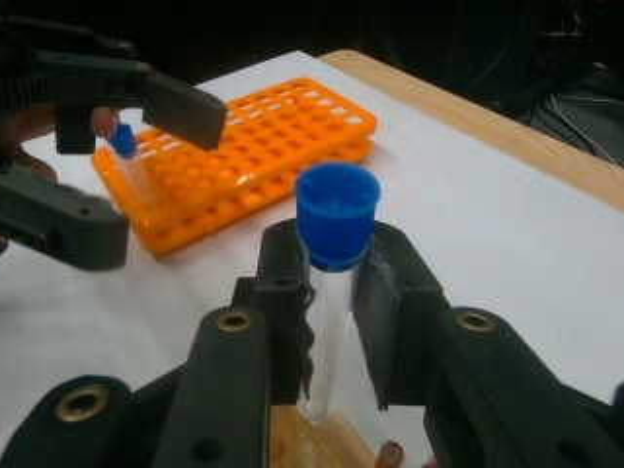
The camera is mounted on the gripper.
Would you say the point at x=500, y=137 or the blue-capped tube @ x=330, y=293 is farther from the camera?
point at x=500, y=137
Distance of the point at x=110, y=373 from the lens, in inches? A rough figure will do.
11
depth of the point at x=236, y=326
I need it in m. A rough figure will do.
0.07
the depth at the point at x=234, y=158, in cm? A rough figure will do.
36
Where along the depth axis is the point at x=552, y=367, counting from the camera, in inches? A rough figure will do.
11
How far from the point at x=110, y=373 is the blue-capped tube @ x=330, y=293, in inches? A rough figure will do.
10
